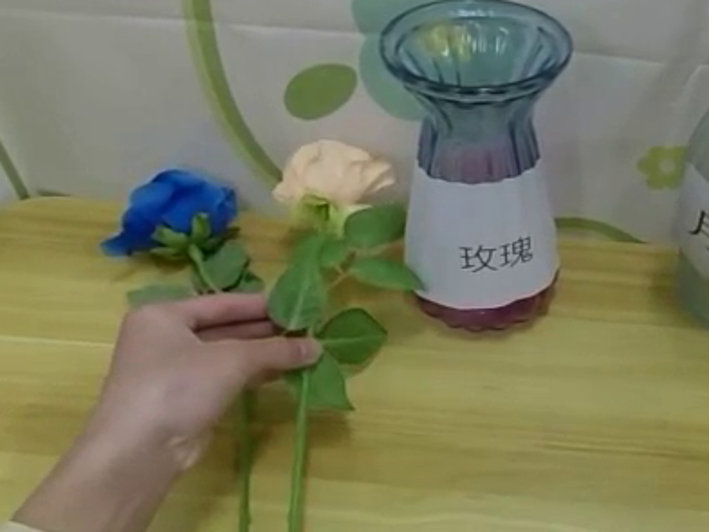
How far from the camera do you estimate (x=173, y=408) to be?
0.420m

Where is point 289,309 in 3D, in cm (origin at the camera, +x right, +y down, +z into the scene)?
(-3.6, 2.8, 51.1)

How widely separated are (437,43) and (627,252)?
0.794 ft

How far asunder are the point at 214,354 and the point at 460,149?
0.569 feet

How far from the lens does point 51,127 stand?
2.279 feet

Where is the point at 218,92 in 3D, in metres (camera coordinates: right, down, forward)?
(-0.090, -0.133, 0.618)

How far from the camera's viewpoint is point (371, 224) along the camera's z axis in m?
0.572

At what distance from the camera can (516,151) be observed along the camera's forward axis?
18.17 inches

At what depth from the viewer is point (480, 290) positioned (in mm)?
521

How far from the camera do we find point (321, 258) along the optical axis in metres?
0.545

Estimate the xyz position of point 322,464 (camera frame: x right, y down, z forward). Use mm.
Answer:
(-17, 129, 505)

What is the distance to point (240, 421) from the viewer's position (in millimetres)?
531

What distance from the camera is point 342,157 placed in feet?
1.919

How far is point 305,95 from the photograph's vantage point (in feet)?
1.960
